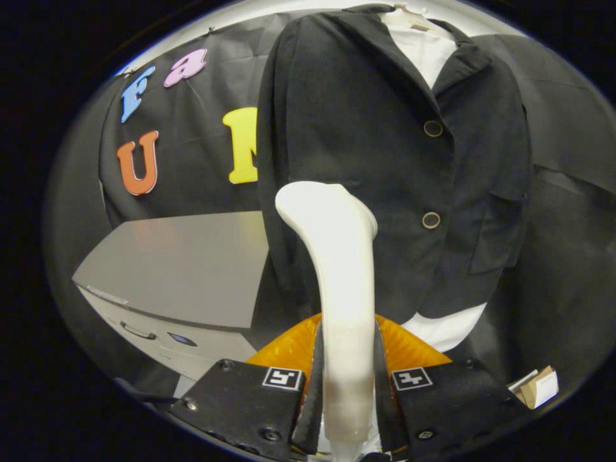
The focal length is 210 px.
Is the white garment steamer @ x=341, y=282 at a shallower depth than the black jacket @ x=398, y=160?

yes

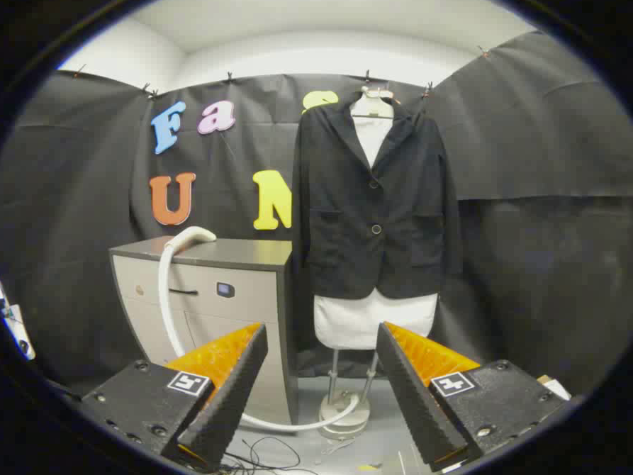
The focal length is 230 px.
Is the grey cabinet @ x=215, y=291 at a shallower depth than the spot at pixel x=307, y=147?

yes

